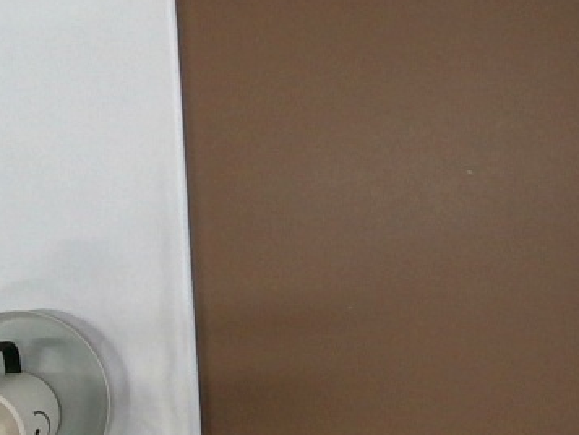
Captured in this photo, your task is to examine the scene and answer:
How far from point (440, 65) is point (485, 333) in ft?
0.89

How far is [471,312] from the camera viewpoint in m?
0.61

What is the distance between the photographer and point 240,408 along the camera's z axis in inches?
24.80

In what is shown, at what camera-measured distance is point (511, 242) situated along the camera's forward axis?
2.017 ft

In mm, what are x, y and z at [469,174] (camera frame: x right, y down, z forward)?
(179, -43, 620)

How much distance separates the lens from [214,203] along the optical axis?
0.64m

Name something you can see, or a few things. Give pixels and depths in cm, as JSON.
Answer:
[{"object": "gray plate", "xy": [75, 359], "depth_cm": 63.7}]

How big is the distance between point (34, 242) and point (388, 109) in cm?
38.5

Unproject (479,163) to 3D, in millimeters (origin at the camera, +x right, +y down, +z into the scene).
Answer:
(189, -54, 620)

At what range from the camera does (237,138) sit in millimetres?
639

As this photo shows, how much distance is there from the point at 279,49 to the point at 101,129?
0.654 ft

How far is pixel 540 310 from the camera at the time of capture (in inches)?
24.03

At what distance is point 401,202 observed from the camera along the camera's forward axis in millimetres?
624

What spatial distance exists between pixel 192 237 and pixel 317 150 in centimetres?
15.4

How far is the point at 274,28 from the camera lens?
640 mm
